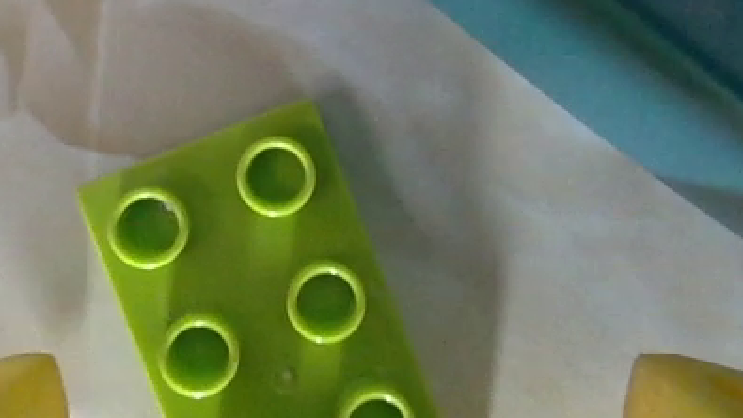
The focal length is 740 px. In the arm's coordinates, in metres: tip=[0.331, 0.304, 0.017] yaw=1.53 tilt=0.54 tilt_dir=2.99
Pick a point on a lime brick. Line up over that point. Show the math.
Lime brick: pixel (232, 241)
Going straight down, the gripper lands at: (347, 393)
Error right in the picture ≈ -0.014 m
Error up in the picture ≈ 0.019 m
Picture right, in the arm's axes = (cos(yaw), sin(yaw)) = (cos(1.53), sin(1.53)) = (0.041, 0.999)
Picture up, in the arm's axes = (-sin(yaw), cos(yaw)) = (-0.999, 0.041)
Move = error right × picture right + error up × picture up = -0.014 × (0.041, 0.999) + 0.019 × (-0.999, 0.041) = (-0.020, -0.013) m
New position = tip + move = (0.331, 0.304) + (-0.020, -0.013) = (0.311, 0.291) m
Length of the move = √((-0.020)² + (-0.013)²) = 0.024 m
Already lined up (within 0.02 m)? 0.024 ≥ 0.02, so no
